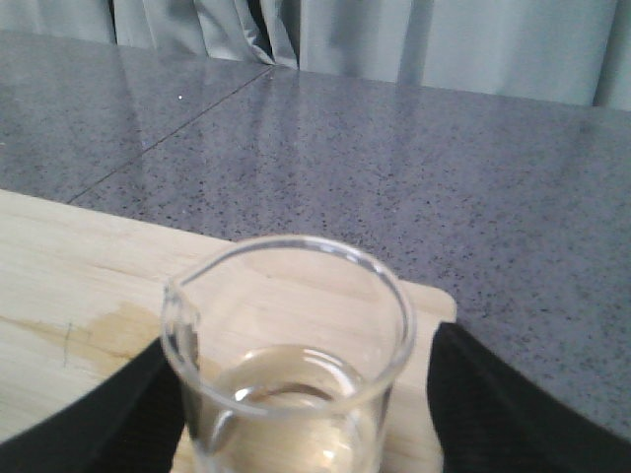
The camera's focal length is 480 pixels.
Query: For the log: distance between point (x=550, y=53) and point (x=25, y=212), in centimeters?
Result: 44.2 cm
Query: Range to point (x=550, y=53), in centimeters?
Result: 44.9 cm
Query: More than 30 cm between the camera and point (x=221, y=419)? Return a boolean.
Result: False
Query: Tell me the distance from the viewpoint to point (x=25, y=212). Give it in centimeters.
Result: 23.0 cm
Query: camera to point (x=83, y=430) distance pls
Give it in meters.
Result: 0.072 m
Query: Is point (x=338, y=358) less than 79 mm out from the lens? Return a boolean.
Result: False
